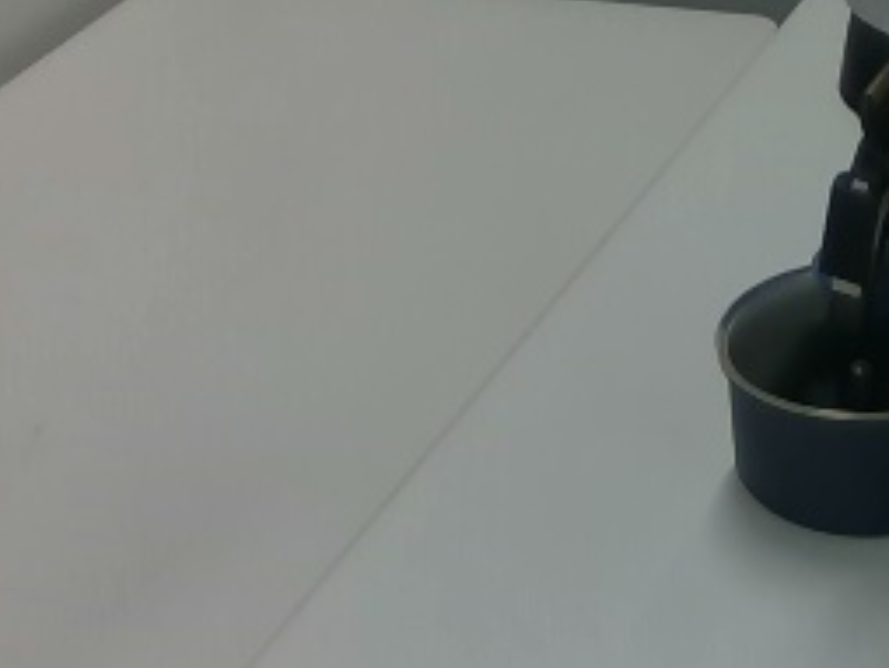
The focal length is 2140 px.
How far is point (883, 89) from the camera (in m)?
1.06
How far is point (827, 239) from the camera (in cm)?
109.0
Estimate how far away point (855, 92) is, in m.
1.08
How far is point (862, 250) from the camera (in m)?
1.08
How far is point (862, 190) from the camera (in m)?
1.07
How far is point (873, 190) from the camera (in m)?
1.06
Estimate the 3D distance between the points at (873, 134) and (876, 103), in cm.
1.7
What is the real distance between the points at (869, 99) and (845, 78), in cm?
2.1
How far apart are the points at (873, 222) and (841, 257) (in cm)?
3.5
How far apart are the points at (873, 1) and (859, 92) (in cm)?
5.4
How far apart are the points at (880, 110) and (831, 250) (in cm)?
7.6
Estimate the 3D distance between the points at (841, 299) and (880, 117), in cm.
10.5
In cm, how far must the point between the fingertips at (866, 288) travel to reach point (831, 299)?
5.3
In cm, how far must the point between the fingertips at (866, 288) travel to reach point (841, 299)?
5.3
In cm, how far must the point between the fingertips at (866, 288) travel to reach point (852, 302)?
5.4
